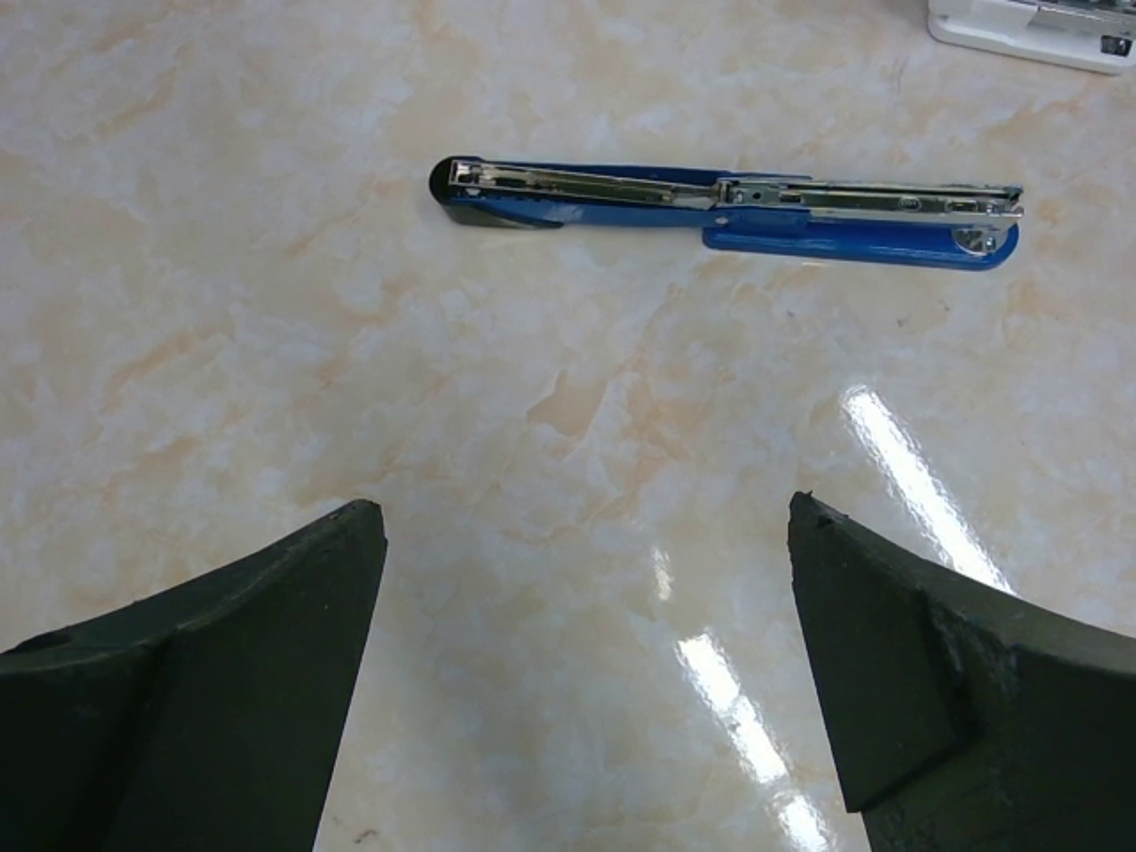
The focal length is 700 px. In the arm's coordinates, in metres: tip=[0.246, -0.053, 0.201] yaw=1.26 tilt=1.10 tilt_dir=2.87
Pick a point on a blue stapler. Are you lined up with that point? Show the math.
Blue stapler: at (955, 226)
Spot straight below the gripper: (614, 555)
Gap right in the picture ≈ 0.166 m
Gap up in the picture ≈ 0.154 m
Picture right, in the arm's axes = (cos(yaw), sin(yaw)) = (cos(1.26), sin(1.26)) = (0.306, 0.952)
Picture up, in the arm's axes = (-sin(yaw), cos(yaw)) = (-0.952, 0.306)
Move = gap right · picture right + gap up · picture up = 0.166 · (0.306, 0.952) + 0.154 · (-0.952, 0.306) = (-0.096, 0.205) m
Goal = tip + move = (0.246, -0.053) + (-0.096, 0.205) = (0.150, 0.152) m
Length of the move = √((-0.096)² + 0.205²) = 0.226 m
Lined up (within 0.02 m)? 0.226 ≥ 0.02, so no
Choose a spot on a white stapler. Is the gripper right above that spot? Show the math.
White stapler: at (1083, 34)
Spot straight below the gripper: (614, 555)
Gap right in the picture ≈ 0.238 m
Gap up in the picture ≈ 0.256 m
Picture right, in the arm's axes = (cos(yaw), sin(yaw)) = (cos(1.26), sin(1.26)) = (0.306, 0.952)
Picture up, in the arm's axes = (-sin(yaw), cos(yaw)) = (-0.952, 0.306)
Move = gap right · picture right + gap up · picture up = 0.238 · (0.306, 0.952) + 0.256 · (-0.952, 0.306) = (-0.171, 0.305) m
Goal = tip + move = (0.246, -0.053) + (-0.171, 0.305) = (0.075, 0.252) m
Length of the move = √((-0.171)² + 0.305²) = 0.350 m
Lined up (within 0.02 m)? 0.350 ≥ 0.02, so no
